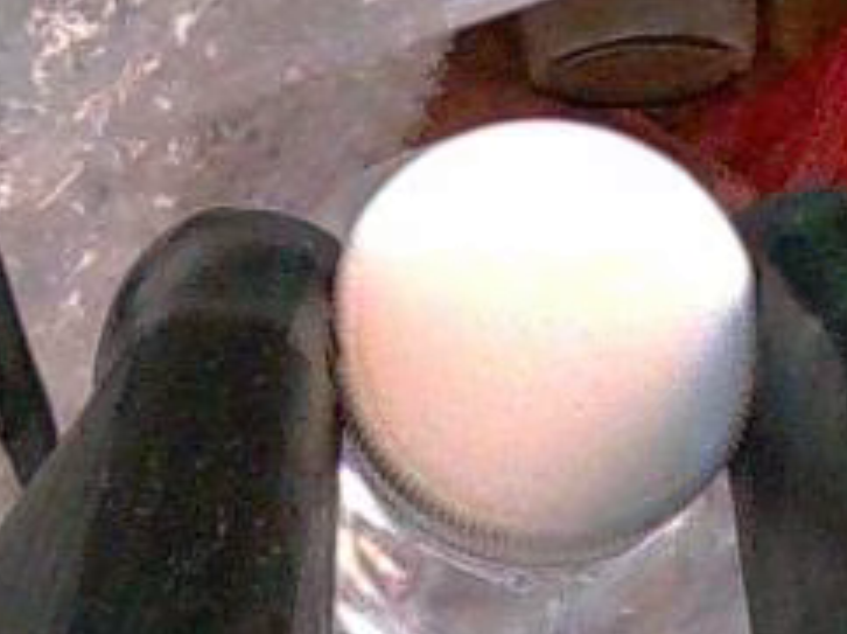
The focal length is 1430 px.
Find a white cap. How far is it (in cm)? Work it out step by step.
Location: (540, 288)
Endpoints: (544, 120), (544, 558)
Size in the image = 558 - 120 = 438 px
Actual size ≈ 2.8 cm
Depth = focal length × actual size / size in the image = 1430 × 2.8 / 438 = 9.1 cm
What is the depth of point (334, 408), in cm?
8.9
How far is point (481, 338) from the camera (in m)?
0.091
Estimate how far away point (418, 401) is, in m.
0.091
